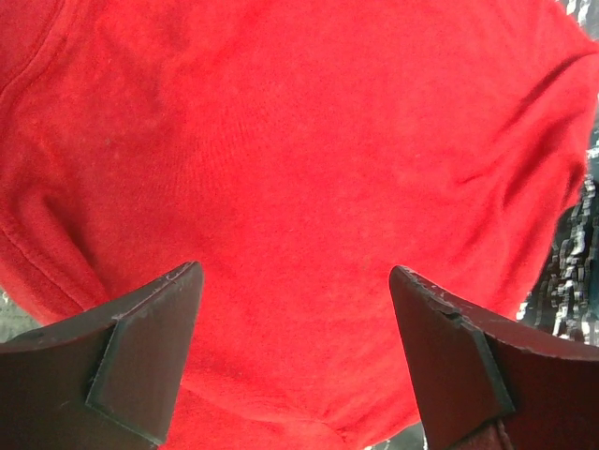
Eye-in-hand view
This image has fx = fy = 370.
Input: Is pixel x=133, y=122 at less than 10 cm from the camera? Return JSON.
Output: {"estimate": false}
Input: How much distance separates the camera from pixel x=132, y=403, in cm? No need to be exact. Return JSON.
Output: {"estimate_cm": 9}
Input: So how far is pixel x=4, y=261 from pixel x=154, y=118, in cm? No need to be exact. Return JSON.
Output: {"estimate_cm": 9}
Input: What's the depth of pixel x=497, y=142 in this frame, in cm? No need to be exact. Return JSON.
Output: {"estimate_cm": 37}
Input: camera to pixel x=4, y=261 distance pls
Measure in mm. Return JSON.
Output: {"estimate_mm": 152}
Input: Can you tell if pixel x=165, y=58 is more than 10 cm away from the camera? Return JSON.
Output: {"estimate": true}
